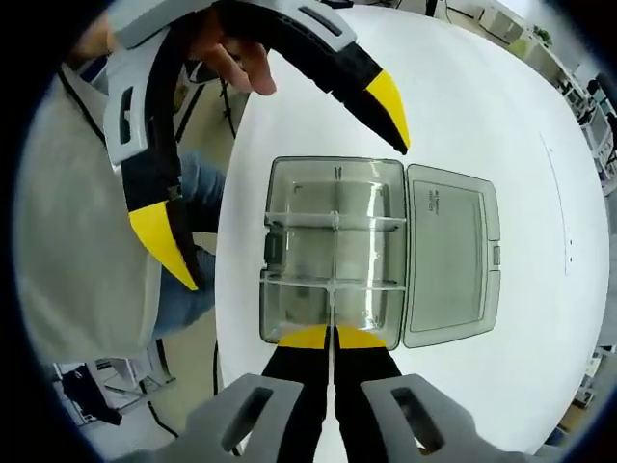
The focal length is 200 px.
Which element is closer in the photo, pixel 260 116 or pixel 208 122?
pixel 260 116

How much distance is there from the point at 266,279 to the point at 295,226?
72mm

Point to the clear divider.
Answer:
(334, 289)

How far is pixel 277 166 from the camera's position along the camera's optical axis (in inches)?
6.72

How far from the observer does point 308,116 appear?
228 mm

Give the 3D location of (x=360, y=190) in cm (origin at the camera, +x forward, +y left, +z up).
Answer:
(20.8, -3.7, 4.6)

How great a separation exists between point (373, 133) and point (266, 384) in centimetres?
25.0

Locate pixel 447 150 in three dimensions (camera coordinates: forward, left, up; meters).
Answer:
(0.208, -0.156, 0.106)

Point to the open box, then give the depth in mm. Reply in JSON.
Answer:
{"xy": [289, 192], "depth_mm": 213}

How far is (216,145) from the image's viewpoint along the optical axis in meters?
1.076

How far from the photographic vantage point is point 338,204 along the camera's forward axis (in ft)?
0.682

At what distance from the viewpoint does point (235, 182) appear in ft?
0.729

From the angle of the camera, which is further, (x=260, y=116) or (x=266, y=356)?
(x=260, y=116)

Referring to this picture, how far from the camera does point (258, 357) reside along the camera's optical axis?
0.191 metres

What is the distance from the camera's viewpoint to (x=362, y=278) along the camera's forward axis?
0.642 feet

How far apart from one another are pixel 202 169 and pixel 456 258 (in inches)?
18.46

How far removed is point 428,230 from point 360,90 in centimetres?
14.3

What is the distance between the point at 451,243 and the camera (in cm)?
17.9
